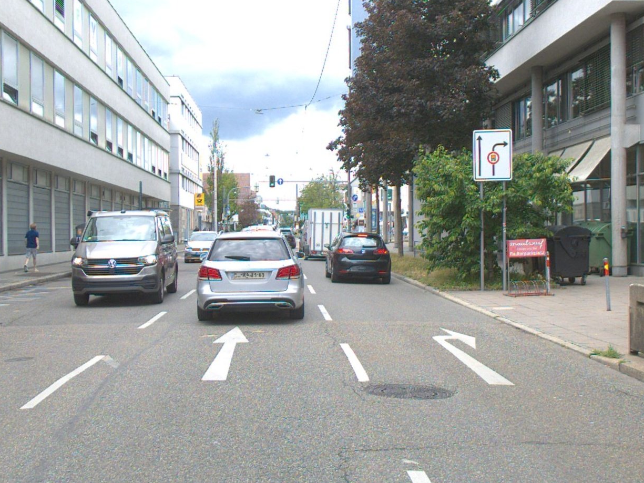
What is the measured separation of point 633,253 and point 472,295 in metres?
7.84

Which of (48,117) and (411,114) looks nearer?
(411,114)

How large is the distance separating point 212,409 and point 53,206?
32.4 meters

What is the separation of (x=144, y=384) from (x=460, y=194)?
43.9ft

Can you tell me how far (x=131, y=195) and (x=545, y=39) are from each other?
3601 centimetres

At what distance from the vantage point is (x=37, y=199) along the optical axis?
34.9 meters

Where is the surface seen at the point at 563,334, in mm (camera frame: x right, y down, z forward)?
(3573, 1311, 12722)

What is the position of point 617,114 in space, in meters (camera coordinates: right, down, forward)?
(8.27, -3.39, 24.01)

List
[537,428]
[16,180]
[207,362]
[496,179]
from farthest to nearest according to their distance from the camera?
[16,180] > [496,179] > [207,362] > [537,428]

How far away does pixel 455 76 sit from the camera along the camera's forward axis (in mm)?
27595

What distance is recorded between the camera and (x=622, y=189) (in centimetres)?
2399

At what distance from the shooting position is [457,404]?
759 centimetres

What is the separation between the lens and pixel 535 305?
17.0 metres

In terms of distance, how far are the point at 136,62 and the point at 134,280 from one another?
39176mm

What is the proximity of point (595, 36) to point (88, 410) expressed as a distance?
2347 cm

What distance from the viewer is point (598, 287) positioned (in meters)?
20.9

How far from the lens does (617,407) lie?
7.66 meters

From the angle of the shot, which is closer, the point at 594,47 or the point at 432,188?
the point at 432,188

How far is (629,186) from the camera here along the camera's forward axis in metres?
24.1

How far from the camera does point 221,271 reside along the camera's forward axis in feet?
44.4

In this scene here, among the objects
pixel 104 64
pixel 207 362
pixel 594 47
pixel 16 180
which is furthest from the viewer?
pixel 104 64

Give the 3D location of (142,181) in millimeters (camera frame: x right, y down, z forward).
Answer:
(-12055, -3855, 56550)
